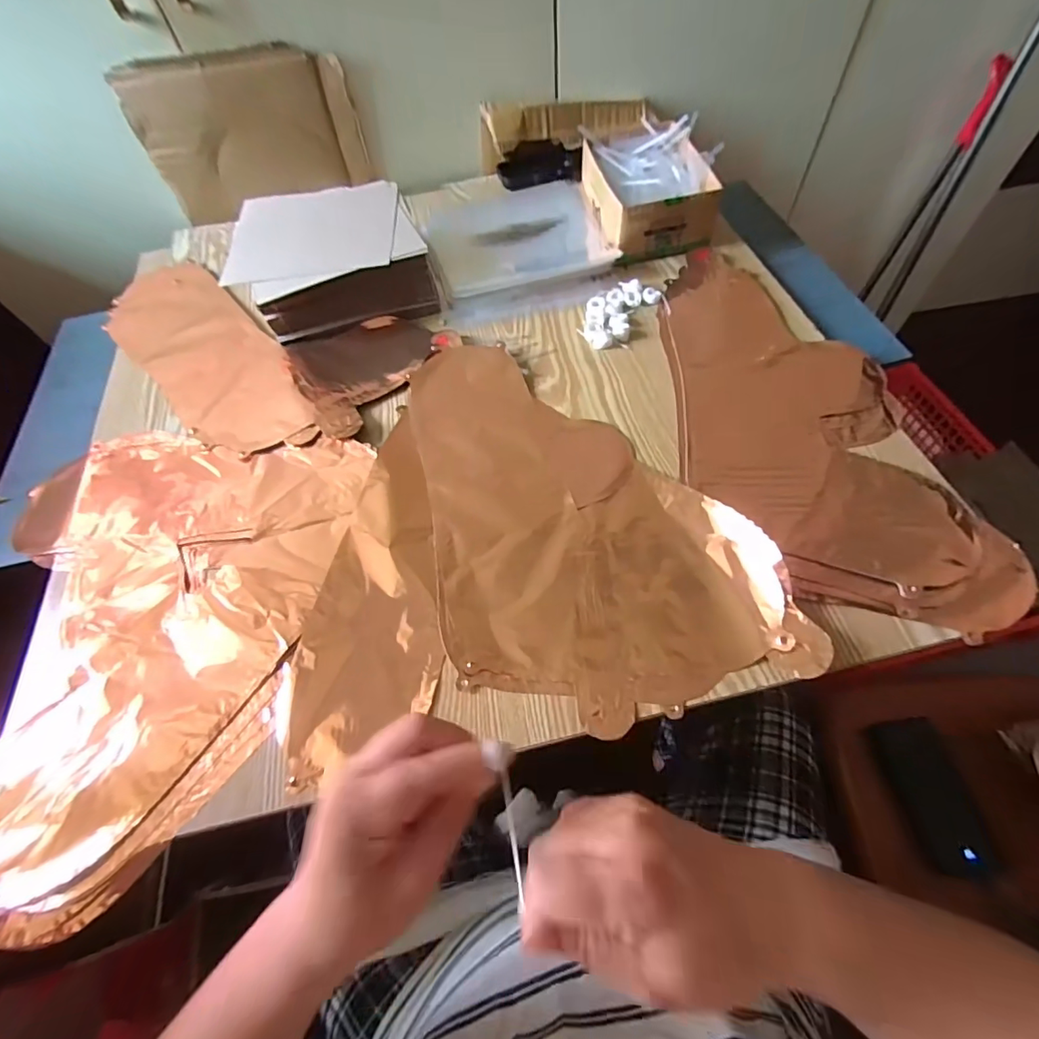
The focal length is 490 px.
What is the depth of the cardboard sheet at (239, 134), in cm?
66.0
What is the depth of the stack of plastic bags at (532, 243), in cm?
64.2
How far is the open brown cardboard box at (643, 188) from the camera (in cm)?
62.7
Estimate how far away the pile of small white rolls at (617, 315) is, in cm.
57.6
